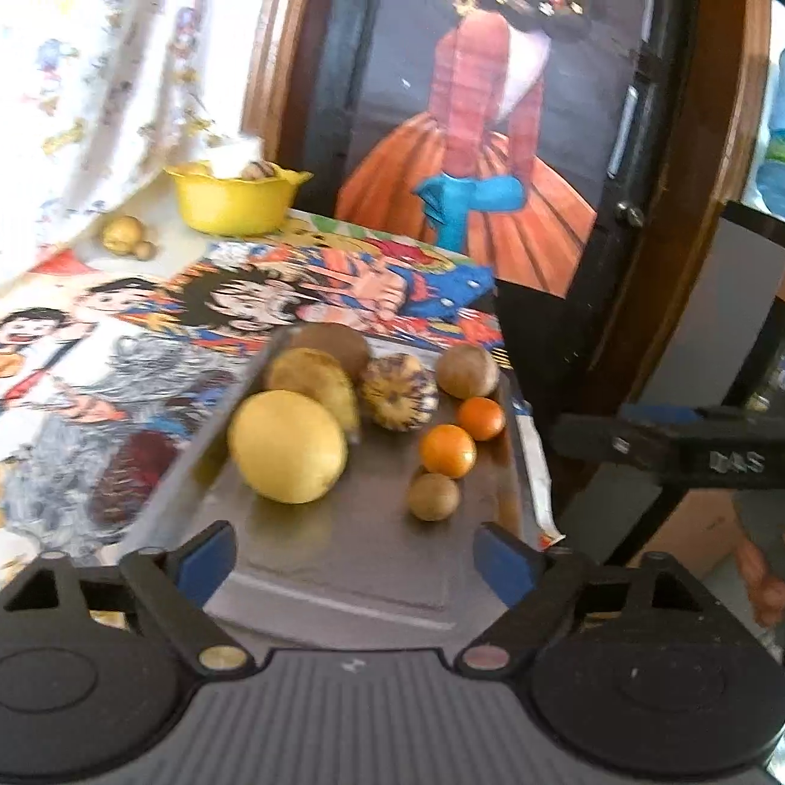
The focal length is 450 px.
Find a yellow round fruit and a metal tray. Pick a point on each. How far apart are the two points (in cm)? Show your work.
Yellow round fruit: at (288, 448), depth ≈ 21.3 cm
Metal tray: at (342, 570), depth ≈ 21.0 cm
Difference across the image ≈ 6.5 cm
Depth difference = 21.3 − 21.0 = 0.3 cm
Total distance = √(difference across the image² + depth difference²) = √(6.5² + 0.3²) = 6.5 cm
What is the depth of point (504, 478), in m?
0.277
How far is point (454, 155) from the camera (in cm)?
83.9
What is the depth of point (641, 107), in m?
0.692
